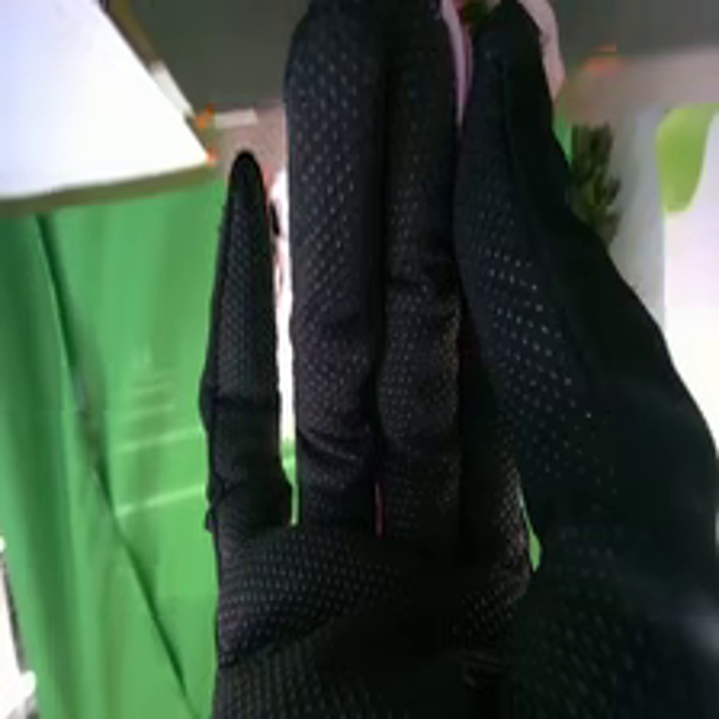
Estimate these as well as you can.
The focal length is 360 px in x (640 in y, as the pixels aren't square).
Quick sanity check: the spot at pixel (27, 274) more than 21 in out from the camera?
yes
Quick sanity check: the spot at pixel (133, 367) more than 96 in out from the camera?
no
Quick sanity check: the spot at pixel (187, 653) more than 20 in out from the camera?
yes
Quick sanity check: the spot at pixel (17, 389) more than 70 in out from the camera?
no
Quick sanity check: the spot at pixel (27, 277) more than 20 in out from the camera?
yes
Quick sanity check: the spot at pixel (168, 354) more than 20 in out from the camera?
yes
